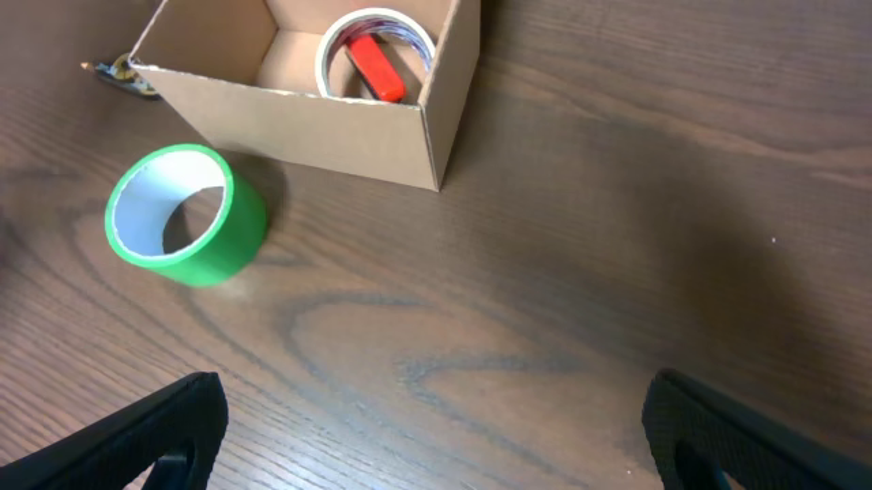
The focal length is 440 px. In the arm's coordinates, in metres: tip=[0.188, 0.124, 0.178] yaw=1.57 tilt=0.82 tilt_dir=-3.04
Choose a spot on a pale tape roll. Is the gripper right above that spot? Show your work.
Pale tape roll: at (403, 29)
Going straight down, the gripper lands at: (464, 418)
Gap right in the picture ≈ -0.040 m
Gap up in the picture ≈ 0.271 m
Picture right, in the arm's axes = (cos(yaw), sin(yaw)) = (cos(1.57), sin(1.57)) = (0.001, 1.000)
Picture up, in the arm's axes = (-sin(yaw), cos(yaw)) = (-1.000, 0.001)
Move = gap right × picture right + gap up × picture up = -0.040 × (0.001, 1.000) + 0.271 × (-1.000, 0.001) = (-0.271, -0.040) m
Target = tip + move = (0.188, 0.124) + (-0.271, -0.040) = (-0.083, 0.084) m
Distance to move = √((-0.271)² + (-0.040)²) = 0.274 m
Lined up (within 0.02 m)? 0.274 ≥ 0.02, so no
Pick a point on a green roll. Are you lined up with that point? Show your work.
Green roll: at (183, 169)
Going straight down, the gripper lands at: (464, 418)
Gap right in the picture ≈ -0.200 m
Gap up in the picture ≈ 0.165 m
Picture right, in the arm's axes = (cos(yaw), sin(yaw)) = (cos(1.57), sin(1.57)) = (0.001, 1.000)
Picture up, in the arm's axes = (-sin(yaw), cos(yaw)) = (-1.000, 0.001)
Move = gap right × picture right + gap up × picture up = -0.200 × (0.001, 1.000) + 0.165 × (-1.000, 0.001) = (-0.165, -0.200) m
Target = tip + move = (0.188, 0.124) + (-0.165, -0.200) = (0.023, -0.076) m
Distance to move = √((-0.165)² + (-0.200)²) = 0.259 m
Lined up (within 0.02 m)? 0.259 ≥ 0.02, so no
